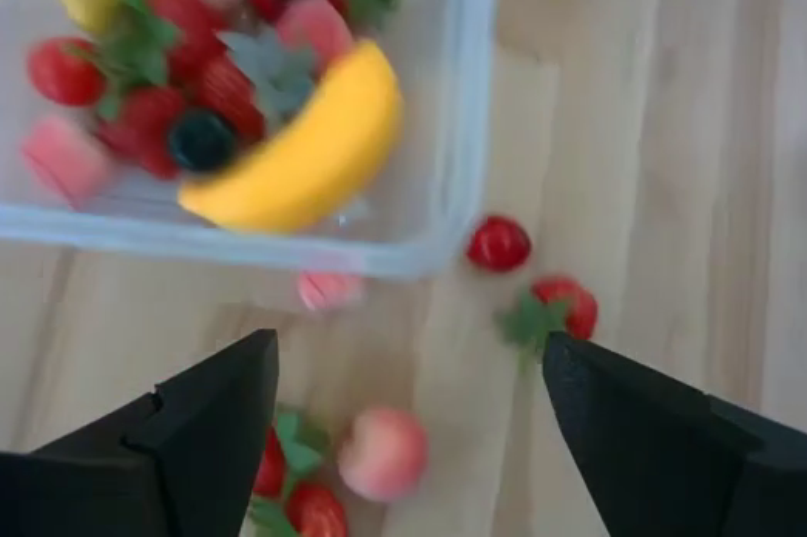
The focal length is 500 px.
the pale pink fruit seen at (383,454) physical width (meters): 0.03
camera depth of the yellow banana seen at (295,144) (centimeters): 19
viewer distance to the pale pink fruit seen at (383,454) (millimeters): 186
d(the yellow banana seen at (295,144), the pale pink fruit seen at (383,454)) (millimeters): 123
